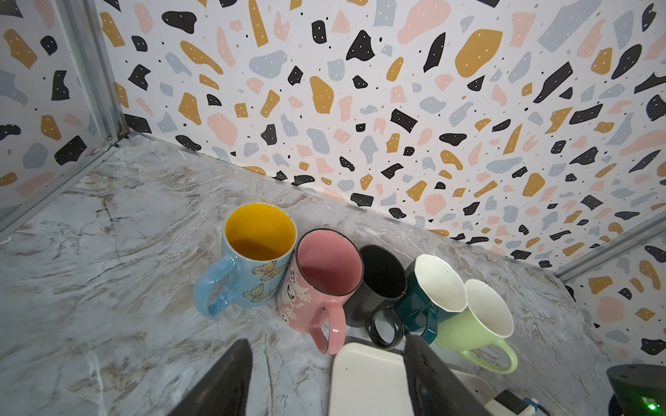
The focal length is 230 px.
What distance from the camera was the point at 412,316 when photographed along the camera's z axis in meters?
0.330

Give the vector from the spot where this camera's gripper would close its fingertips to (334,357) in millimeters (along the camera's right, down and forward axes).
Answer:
(9, 123, 219)

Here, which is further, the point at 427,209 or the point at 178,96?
the point at 427,209

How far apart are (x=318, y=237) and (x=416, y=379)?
0.765 ft

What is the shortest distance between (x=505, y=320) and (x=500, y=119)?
331 millimetres

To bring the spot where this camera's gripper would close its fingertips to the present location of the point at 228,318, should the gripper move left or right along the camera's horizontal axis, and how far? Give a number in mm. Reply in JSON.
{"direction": "left", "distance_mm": 133}

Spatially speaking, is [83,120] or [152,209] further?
[83,120]

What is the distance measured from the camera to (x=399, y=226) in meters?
0.564

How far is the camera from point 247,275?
0.262 metres

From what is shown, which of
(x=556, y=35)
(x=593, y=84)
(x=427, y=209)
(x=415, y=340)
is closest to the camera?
(x=415, y=340)

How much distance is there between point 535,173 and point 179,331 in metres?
0.700

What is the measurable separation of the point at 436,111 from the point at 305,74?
24.6 centimetres

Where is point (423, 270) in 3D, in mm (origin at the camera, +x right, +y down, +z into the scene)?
(149, 76, 367)

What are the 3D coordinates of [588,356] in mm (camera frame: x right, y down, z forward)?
(569, 279, 509)

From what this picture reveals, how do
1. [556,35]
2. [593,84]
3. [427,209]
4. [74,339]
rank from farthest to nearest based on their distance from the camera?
[427,209]
[593,84]
[556,35]
[74,339]

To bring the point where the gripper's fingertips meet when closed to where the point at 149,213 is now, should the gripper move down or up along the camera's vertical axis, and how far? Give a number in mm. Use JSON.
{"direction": "up", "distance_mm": 60}

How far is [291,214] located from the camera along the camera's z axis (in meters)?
0.465

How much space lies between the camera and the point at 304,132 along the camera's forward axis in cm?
47.0

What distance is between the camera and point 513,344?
457mm

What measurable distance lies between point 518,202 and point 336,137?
0.461 meters

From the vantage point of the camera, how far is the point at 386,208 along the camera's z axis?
1.942 ft

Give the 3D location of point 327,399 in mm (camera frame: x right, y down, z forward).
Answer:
(-1, 211, 292)

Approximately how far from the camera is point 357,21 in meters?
0.349

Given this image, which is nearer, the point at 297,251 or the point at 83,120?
the point at 297,251

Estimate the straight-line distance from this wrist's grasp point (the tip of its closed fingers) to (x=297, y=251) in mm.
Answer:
177

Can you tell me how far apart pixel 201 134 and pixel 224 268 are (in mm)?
353

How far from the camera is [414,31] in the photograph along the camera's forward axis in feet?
1.164
